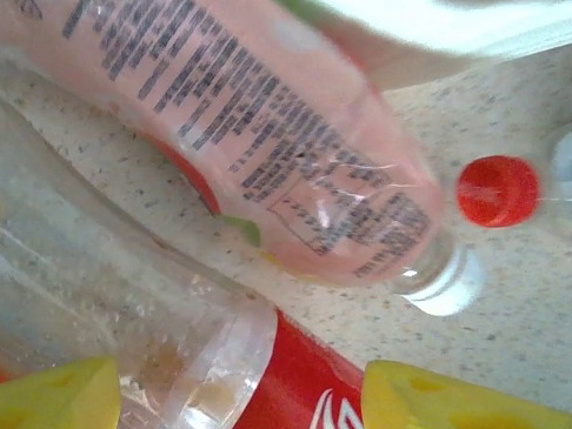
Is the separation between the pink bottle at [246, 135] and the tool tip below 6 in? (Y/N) Y.
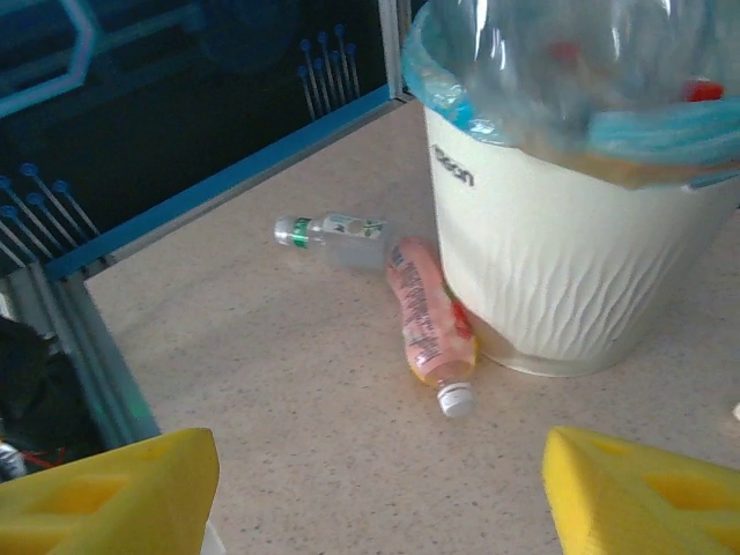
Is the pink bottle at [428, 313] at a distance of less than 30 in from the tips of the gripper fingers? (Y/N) Y.
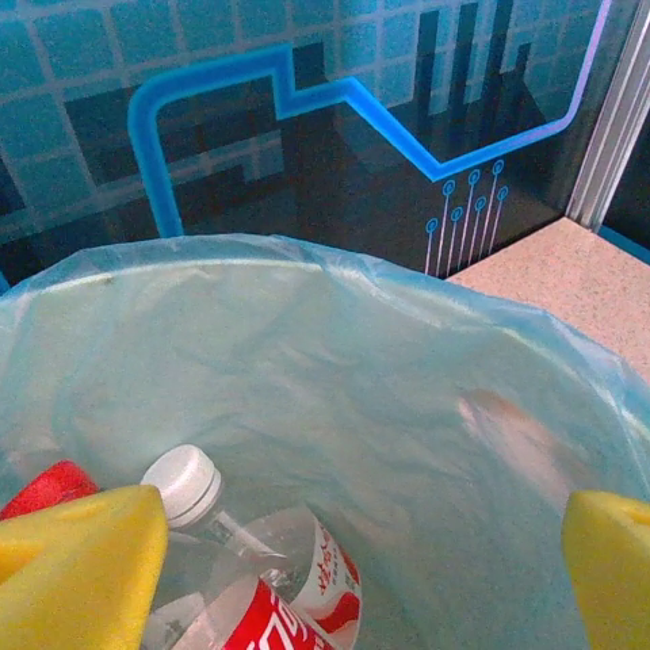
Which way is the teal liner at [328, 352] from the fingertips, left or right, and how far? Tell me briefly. That's 0.5 in left.
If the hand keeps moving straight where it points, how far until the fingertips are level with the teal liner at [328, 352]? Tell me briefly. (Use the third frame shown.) It's 3.9 in.
